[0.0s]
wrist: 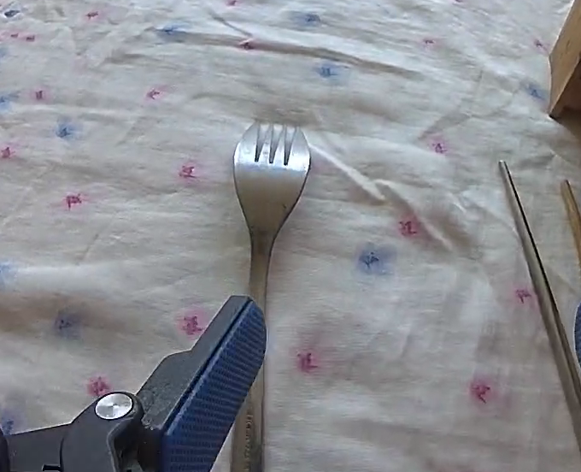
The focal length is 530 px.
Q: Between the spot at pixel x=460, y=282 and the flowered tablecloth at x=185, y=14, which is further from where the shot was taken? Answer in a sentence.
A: As for the flowered tablecloth at x=185, y=14 and the spot at pixel x=460, y=282, the farther away is the flowered tablecloth at x=185, y=14.
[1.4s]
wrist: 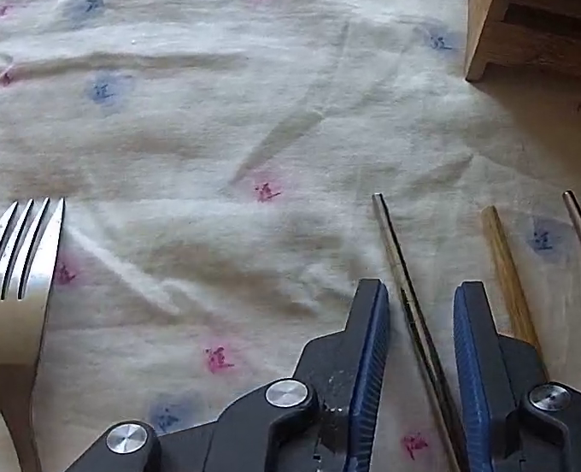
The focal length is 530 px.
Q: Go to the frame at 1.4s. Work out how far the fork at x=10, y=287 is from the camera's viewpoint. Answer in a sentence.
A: From the lens, the fork at x=10, y=287 is about 12.4 cm away.
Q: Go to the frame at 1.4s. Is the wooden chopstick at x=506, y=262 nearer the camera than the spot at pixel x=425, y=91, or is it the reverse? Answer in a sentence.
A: Measured from the camera, the closer of the wooden chopstick at x=506, y=262 and the spot at pixel x=425, y=91 is the wooden chopstick at x=506, y=262.
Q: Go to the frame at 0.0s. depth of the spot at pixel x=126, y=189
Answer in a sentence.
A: The spot at pixel x=126, y=189 lies at roughly 19.7 cm from the camera.
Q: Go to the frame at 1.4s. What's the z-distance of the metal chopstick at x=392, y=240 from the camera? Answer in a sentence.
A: Seen from the camera, the metal chopstick at x=392, y=240 lies at a depth of 13.4 cm.
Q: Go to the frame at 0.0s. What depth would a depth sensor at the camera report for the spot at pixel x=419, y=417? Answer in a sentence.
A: The spot at pixel x=419, y=417 lies at roughly 16.0 cm from the camera.
